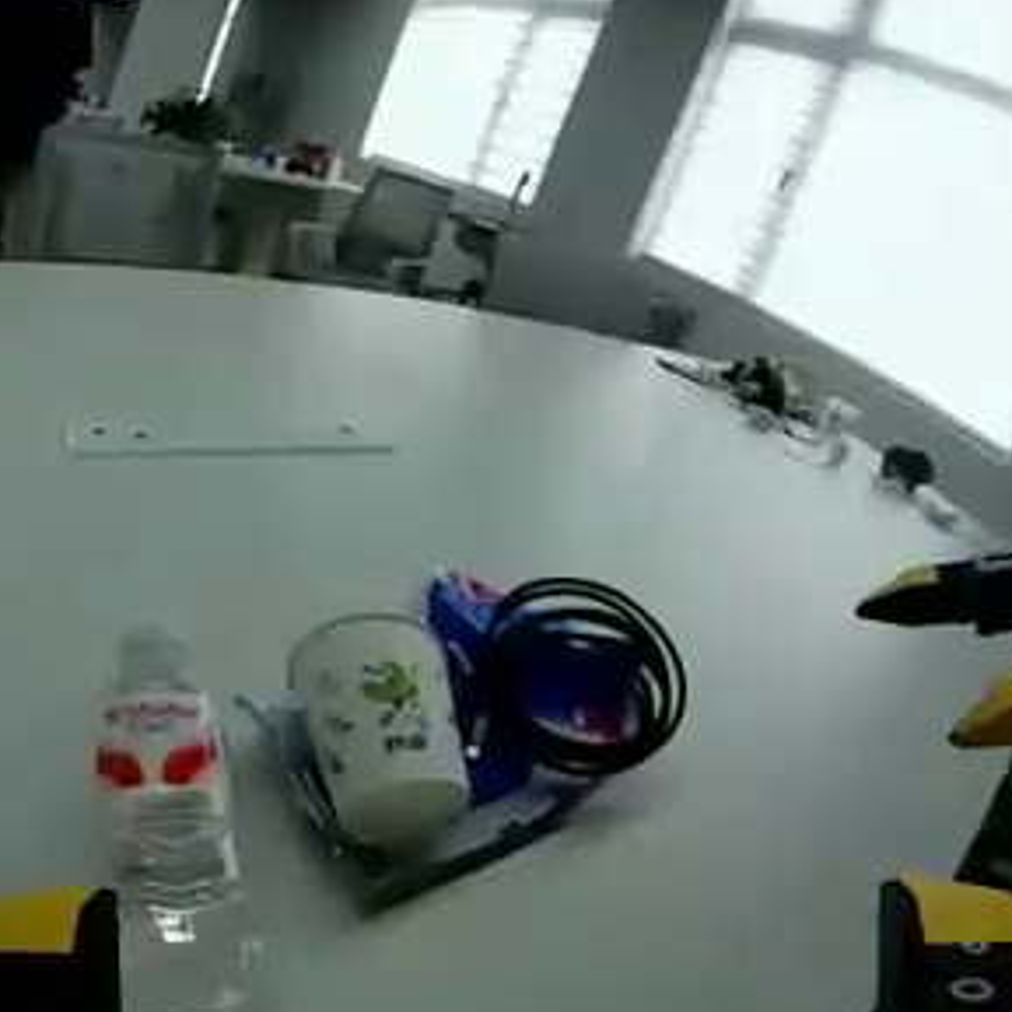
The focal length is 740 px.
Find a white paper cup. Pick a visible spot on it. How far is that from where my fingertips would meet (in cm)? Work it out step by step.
Where the fingertips would meet: at (484, 853), depth ≈ 12.4 cm
White paper cup: at (372, 684), depth ≈ 28.3 cm
Forward = object depth - fingertip depth = 28.3 - 12.4 = 15.9 cm
Right of the fingertips ≈ -4.7 cm
Down from the fingertips ≈ -0.5 cm
Total distance = √(forward² + right² + down²) = √(15.9² + (-4.7)² + (-0.5)²) = 16.6 cm
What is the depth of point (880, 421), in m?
2.193
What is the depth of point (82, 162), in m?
1.258
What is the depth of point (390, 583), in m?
0.476
